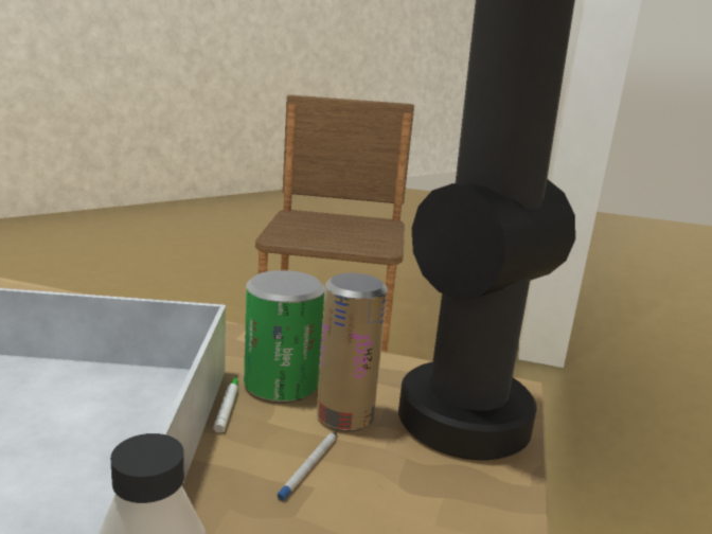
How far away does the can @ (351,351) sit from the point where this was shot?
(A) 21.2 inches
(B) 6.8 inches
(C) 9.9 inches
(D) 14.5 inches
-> A
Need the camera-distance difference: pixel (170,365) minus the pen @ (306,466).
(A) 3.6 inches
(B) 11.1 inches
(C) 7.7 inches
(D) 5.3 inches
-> D
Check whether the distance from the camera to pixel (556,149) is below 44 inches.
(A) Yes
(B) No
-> B
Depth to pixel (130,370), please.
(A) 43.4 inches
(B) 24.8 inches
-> B
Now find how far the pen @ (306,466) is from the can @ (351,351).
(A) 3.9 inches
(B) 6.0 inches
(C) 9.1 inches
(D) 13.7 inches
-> A
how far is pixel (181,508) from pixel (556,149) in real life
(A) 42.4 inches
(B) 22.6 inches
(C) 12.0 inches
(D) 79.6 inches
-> D
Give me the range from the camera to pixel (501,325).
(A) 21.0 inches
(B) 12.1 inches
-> A
